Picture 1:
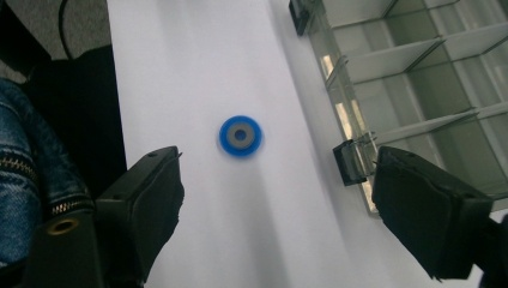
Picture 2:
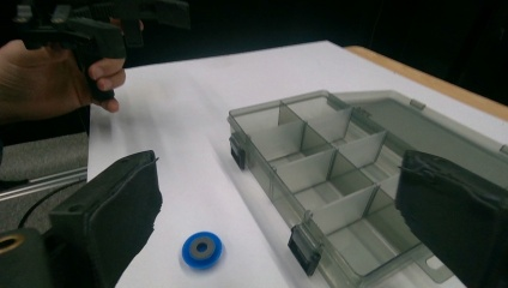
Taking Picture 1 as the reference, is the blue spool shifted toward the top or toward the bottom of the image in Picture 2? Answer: Toward the bottom.
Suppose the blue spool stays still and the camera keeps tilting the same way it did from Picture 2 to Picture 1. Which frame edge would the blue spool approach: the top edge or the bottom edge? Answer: The top edge.
